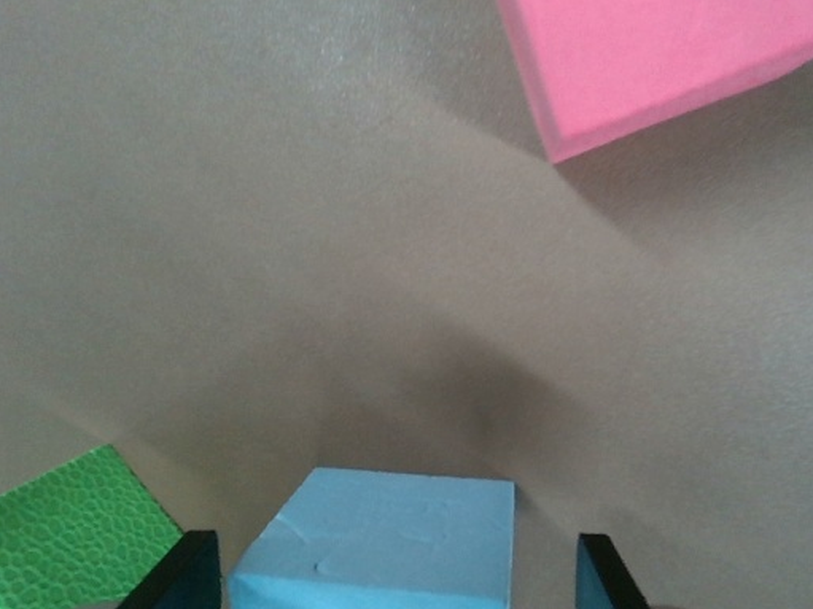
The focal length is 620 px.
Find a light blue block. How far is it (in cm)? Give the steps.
Location: (369, 595)
Opposite edges: (229, 589), (508, 589)
Size in the image = 508 − 229 = 279 px
Actual size ≈ 6.1 cm
Distance = focal length × actual size ÷ size in the image = 620 × 6.1 ÷ 279 = 13.6 cm
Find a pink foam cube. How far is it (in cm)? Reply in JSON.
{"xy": [627, 35], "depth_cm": 10.1}
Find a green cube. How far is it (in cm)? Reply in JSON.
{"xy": [75, 536], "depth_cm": 17.1}
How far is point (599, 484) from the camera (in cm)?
17.8
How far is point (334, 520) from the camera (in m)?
0.157
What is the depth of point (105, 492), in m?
0.188
